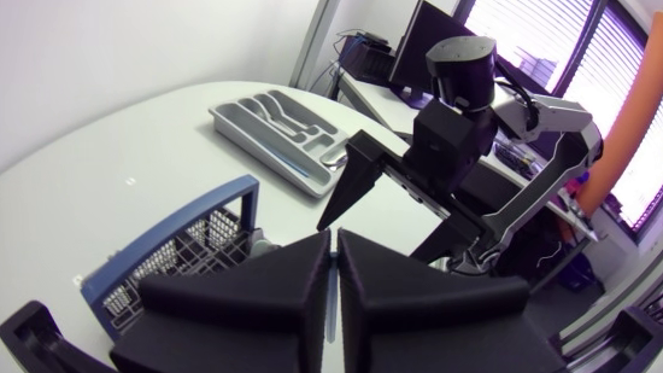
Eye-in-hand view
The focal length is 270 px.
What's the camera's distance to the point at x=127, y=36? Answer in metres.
0.465m, roughly.

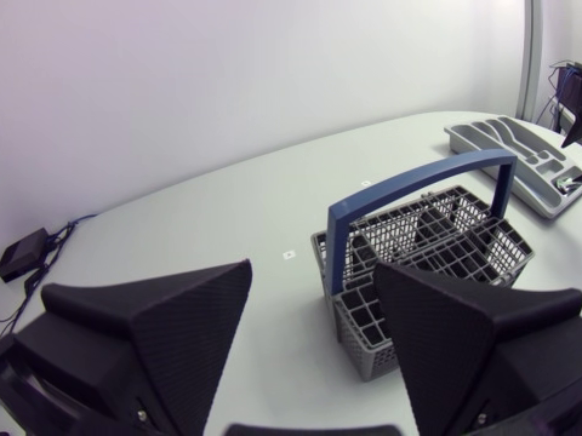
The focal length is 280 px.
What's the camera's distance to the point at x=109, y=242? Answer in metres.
0.554m, roughly.

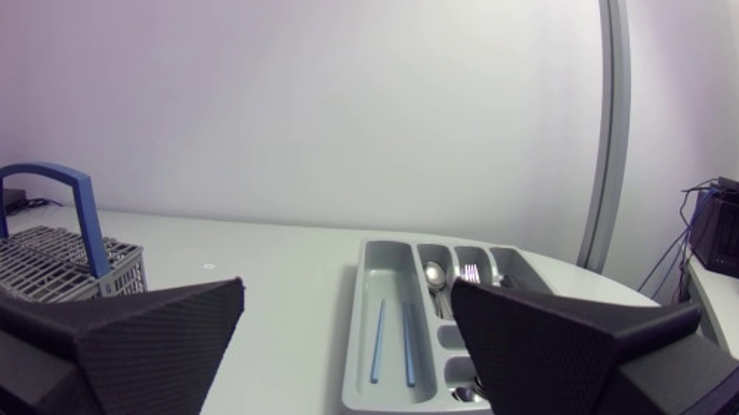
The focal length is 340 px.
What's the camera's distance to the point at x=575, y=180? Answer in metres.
0.827m, roughly.

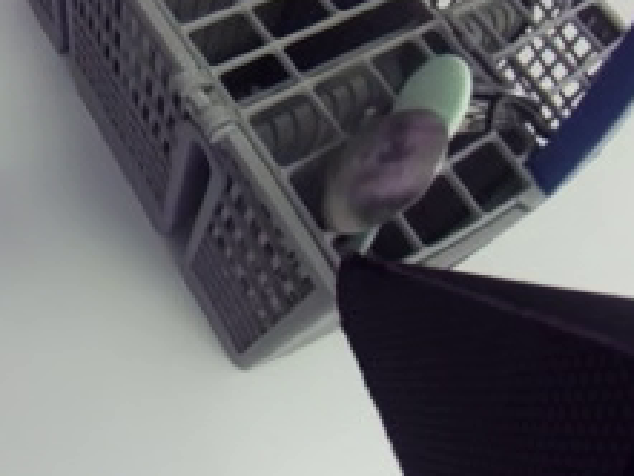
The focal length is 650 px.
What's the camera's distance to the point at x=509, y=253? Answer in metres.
0.302m, roughly.

